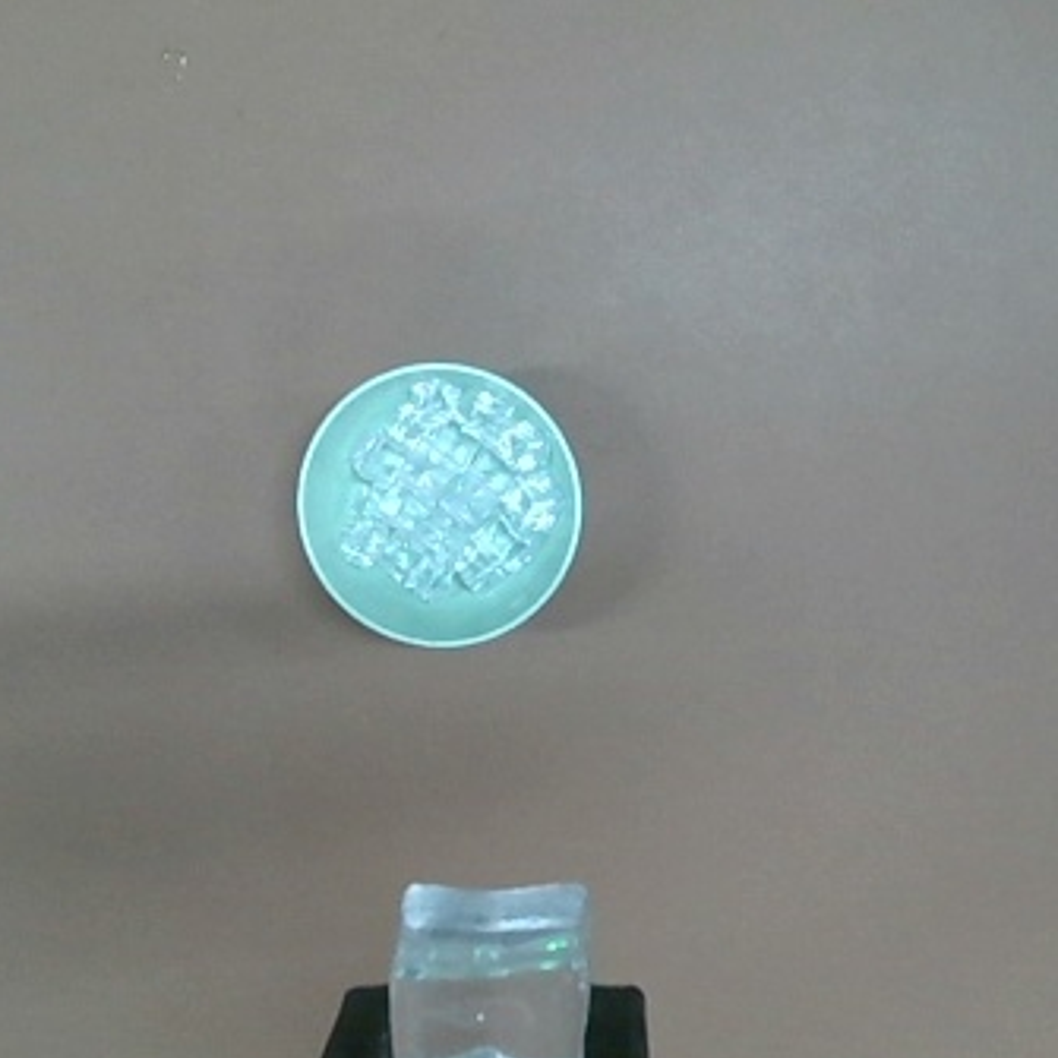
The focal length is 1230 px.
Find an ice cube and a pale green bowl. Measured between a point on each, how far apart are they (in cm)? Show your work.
Ice cube: at (491, 974), depth ≈ 15.0 cm
Pale green bowl: at (462, 617), depth ≈ 60.4 cm
Gap in the image plane ≈ 6.0 cm
Depth gap = 60.4 - 15.0 = 45.4 cm
Distance = sqrt(gap in the image plane^2 + depth gap^2) = sqrt(6.0^2 + 45.4^2) = 45.8 cm
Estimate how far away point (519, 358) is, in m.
0.611
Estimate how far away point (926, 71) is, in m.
0.583
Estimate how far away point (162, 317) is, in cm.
60.9
